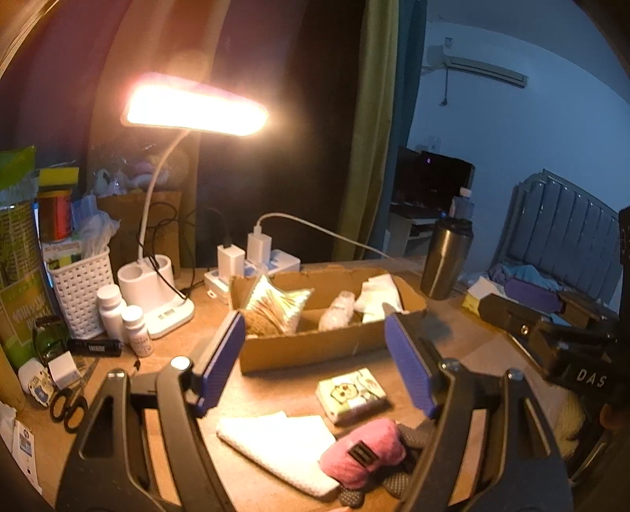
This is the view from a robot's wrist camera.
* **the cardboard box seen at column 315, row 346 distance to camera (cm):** 25.7
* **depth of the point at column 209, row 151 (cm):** 63.6
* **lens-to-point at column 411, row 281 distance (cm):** 52.2
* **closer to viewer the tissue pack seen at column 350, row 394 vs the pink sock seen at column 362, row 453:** pink sock
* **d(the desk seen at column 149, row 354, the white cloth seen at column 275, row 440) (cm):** 18.7
